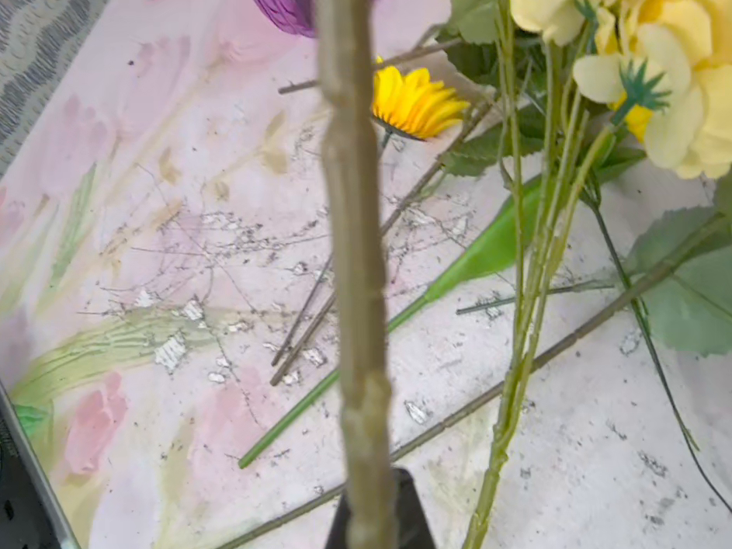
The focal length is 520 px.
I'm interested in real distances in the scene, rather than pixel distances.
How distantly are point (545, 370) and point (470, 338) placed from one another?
1.53 inches

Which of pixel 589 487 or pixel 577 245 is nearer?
pixel 589 487

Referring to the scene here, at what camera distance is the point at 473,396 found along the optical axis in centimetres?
26.3

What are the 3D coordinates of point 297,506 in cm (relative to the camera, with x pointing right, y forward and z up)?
(-3.6, 29.7, -11.4)

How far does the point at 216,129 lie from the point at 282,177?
0.087m

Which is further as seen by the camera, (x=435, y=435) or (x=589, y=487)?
(x=435, y=435)

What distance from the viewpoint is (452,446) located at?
263mm

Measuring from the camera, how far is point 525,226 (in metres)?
0.241

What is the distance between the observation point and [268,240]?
0.350 metres

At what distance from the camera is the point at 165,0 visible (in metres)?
0.488

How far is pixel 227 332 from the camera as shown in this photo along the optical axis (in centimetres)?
34.9

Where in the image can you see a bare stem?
[348,154]

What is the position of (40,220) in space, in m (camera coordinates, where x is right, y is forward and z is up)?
(-0.310, 0.498, 0.051)

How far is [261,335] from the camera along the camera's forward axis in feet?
1.101

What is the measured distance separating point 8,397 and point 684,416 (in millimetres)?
489

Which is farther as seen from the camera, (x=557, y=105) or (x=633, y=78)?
(x=557, y=105)

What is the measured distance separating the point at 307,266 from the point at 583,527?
0.191m

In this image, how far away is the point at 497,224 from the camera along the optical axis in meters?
0.252
